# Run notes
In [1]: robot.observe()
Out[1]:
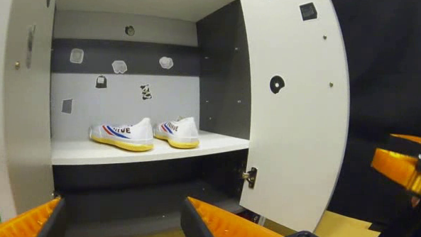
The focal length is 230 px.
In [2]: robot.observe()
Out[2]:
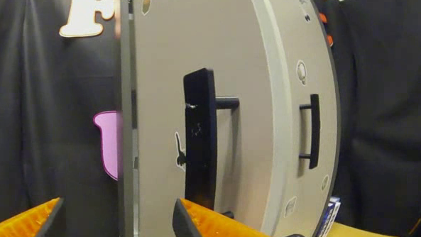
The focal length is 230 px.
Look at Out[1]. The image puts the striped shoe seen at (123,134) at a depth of 43.3 centimeters.
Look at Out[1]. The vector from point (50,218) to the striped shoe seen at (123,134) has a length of 35.1 centimeters.
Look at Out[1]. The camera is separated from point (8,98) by 10.7 centimeters.
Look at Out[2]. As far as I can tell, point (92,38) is 68.8 centimeters from the camera.
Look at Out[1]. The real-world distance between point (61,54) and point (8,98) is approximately 52.6 centimeters.
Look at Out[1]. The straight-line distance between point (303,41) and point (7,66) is 47.0 centimeters.
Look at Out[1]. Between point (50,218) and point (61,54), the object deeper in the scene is point (61,54).
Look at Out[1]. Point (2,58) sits 9.3 centimeters from the camera.
